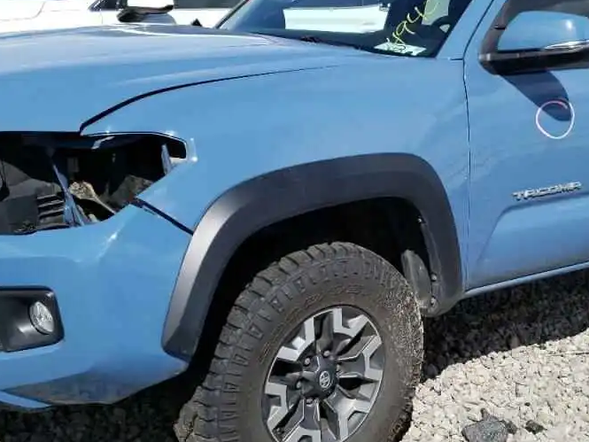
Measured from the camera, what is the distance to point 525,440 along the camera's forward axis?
131 inches

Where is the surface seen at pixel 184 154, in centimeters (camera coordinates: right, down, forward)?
(-29, -18, 246)

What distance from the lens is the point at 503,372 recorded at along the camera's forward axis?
3.83m

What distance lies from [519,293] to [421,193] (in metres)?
2.00

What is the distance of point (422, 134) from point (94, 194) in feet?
3.28

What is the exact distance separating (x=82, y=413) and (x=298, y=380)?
102cm

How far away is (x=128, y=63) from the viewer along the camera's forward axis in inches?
106

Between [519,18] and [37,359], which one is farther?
[519,18]

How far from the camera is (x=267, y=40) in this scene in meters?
3.31

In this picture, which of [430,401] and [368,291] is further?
[430,401]

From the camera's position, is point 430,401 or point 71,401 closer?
point 71,401

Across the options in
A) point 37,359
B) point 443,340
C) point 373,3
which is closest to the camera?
point 37,359

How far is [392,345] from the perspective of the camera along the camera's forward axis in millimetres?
2895

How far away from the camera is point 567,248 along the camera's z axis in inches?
132

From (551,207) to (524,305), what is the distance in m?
1.35

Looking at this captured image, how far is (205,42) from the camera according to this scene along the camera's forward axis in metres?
3.18

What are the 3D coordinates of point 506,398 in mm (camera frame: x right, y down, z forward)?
(861, 723, 3628)

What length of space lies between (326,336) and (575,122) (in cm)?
124

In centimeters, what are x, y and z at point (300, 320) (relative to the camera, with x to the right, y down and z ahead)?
(2, 29, 267)

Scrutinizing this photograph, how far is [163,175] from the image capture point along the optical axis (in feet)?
8.24

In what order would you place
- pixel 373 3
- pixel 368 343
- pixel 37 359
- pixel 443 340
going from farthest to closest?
1. pixel 443 340
2. pixel 373 3
3. pixel 368 343
4. pixel 37 359

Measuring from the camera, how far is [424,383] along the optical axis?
372cm

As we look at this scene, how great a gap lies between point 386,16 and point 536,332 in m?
1.77
